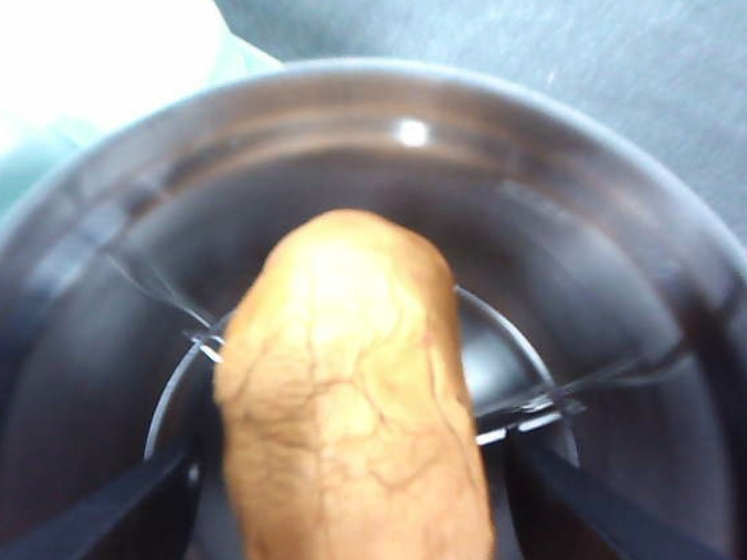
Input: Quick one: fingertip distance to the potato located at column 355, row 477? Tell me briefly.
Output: Straight-line range from the fingertips to the potato located at column 355, row 477: 2.5 centimetres.
